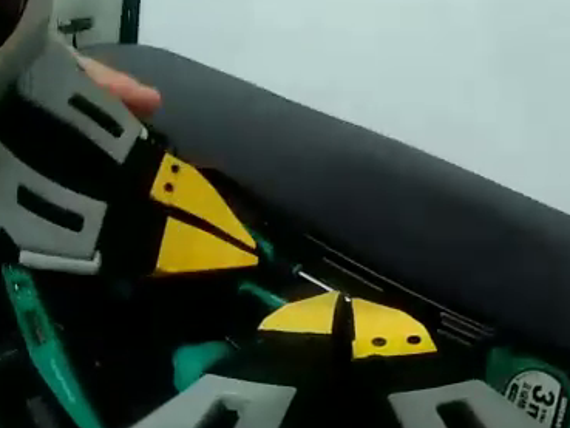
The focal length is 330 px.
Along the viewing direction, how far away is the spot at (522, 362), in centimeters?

Somewhere near 10.0 centimeters.

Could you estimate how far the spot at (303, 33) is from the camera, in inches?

Depth: 16.6 inches.

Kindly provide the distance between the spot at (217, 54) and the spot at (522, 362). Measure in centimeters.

I get 63.1 centimeters.

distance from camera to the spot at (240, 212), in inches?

7.0 inches.

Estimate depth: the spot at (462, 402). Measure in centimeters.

The depth is 5.5 centimeters.

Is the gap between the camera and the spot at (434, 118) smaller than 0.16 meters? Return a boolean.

False

